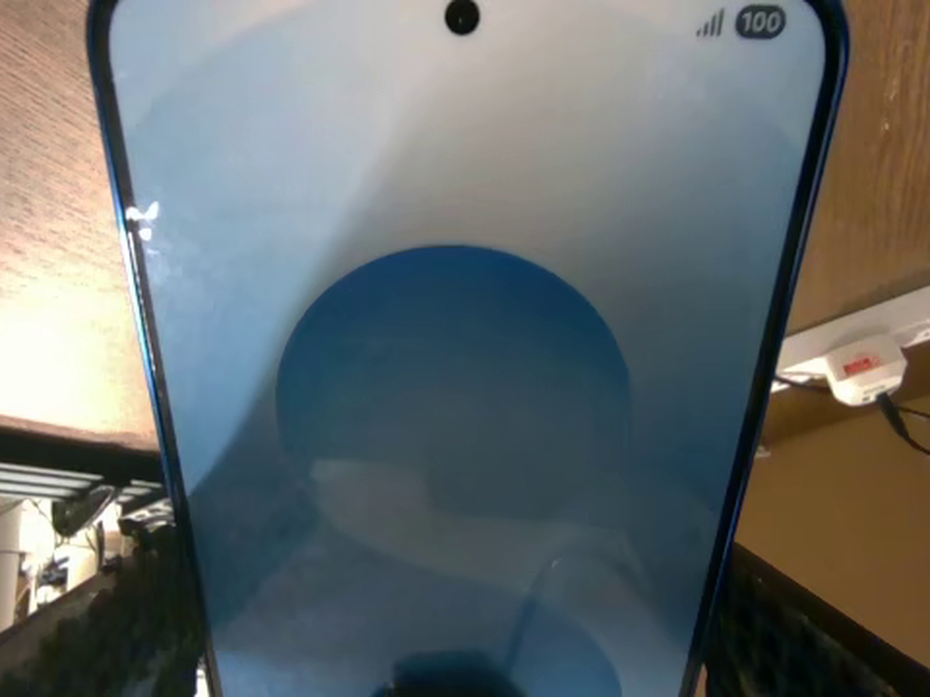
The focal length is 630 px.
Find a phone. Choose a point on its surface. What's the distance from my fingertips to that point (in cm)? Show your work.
Where the fingertips would meet: at (455, 572), depth ~ 9.5 cm
Phone: at (464, 196), depth ~ 6.6 cm
Ahead = object depth - fingertip depth = 6.6 - 9.5 = -2.9 cm
Right of the fingertips ~ 0.1 cm
Down from the fingertips ~ -5.0 cm
Distance = sqrt(ahead**2 + right**2 + down**2) = sqrt((-2.9)**2 + 0.1**2 + (-5.0)**2) = 5.8 cm
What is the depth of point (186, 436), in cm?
7.8
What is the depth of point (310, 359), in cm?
7.3
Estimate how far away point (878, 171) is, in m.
0.31
